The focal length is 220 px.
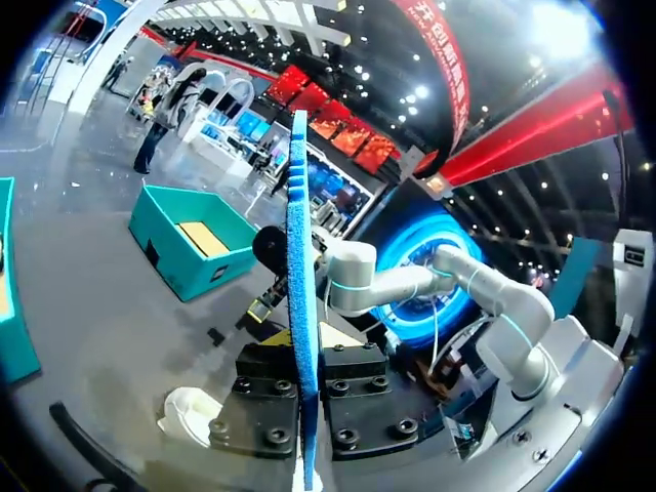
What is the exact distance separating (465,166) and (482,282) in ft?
17.537

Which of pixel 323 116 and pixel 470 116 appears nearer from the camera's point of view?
pixel 470 116

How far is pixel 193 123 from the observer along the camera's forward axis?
407.7 centimetres

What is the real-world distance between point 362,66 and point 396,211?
4.844m

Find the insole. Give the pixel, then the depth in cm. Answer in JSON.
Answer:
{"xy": [299, 309], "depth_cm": 6.9}

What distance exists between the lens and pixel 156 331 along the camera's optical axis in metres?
0.311

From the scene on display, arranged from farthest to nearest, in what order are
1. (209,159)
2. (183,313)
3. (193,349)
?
(209,159) > (183,313) > (193,349)

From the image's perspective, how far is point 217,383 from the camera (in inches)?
12.78

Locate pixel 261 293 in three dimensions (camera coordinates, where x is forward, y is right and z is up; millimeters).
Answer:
(723, -205, -168)

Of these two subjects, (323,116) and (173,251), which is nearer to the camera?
(173,251)

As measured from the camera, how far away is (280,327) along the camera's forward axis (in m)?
0.636

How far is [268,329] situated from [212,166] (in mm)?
5066

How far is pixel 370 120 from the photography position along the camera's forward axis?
6.329 m

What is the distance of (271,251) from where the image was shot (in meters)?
0.345

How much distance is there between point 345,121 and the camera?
634.8 centimetres

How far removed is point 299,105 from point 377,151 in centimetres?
305.5

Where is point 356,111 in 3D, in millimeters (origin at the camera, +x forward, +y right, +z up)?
(6310, 1198, 4562)

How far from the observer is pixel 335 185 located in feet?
22.266
